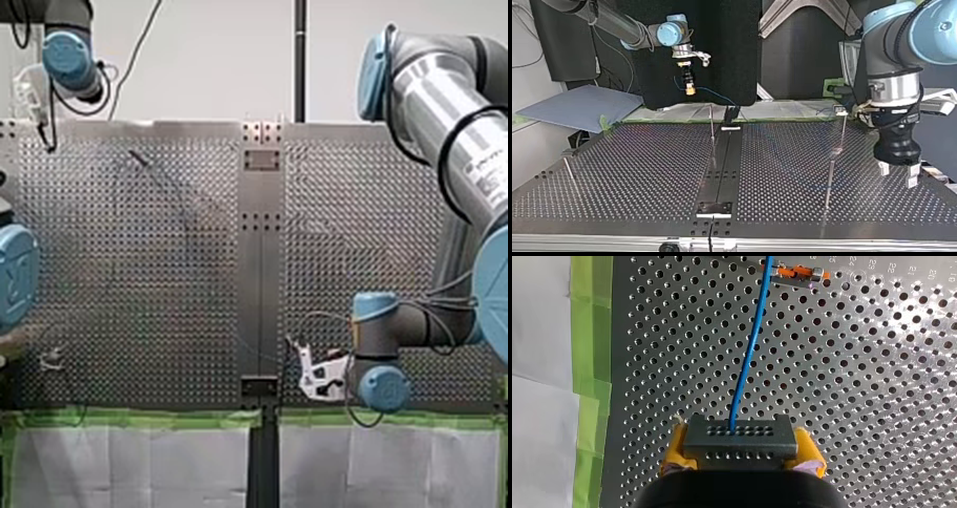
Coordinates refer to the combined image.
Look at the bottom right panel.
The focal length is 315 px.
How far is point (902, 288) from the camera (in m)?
0.325
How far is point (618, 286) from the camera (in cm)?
36.0
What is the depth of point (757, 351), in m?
0.365
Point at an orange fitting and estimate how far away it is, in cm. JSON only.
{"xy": [792, 274], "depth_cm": 18.6}
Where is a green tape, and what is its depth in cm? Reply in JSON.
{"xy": [591, 335], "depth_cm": 38.3}
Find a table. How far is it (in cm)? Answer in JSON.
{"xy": [879, 388], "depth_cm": 36.1}
